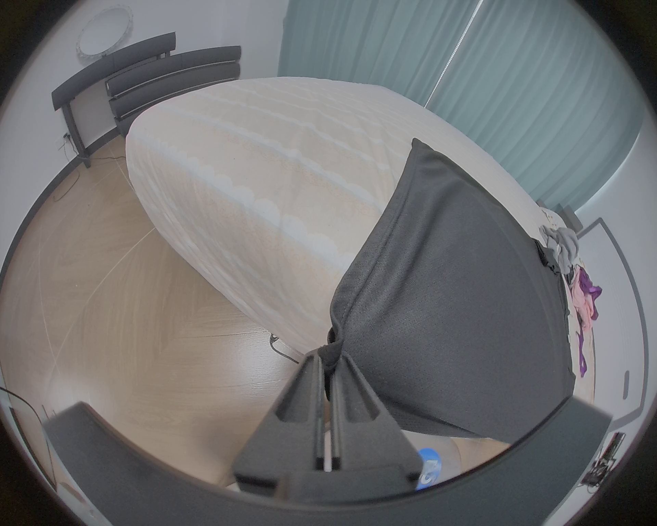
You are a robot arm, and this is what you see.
- Which of the two, the surface at column 205, row 164 or the surface at column 476, row 174, is further from the camera?
A. the surface at column 476, row 174
B. the surface at column 205, row 164
- A
- Please give distance of the surface at column 363, row 213 from the surface at column 237, row 287.
A. 43.2 centimeters
B. 20.6 centimeters
C. 90.5 centimeters
- B
- Is the surface at column 287, row 265 in excess of 30 centimeters from the lens?
A. Yes
B. No
- B
- Find the real distance, not the image one, between the surface at column 287, row 265 and the surface at column 217, row 230.
A. 9.0 centimeters
B. 18.2 centimeters
C. 4.5 centimeters
- A
- Let me know the depth of the surface at column 349, row 184.
A. 17.3 centimeters
B. 26.4 centimeters
C. 11.3 centimeters
- A
- What's the straight distance from the surface at column 476, row 174 over to the surface at column 205, row 164?
A. 58.7 centimeters
B. 21.1 centimeters
C. 35.2 centimeters
- A
- What depth would a depth sensor at the camera report for the surface at column 363, row 213?
A. 15.8 centimeters
B. 22.6 centimeters
- A
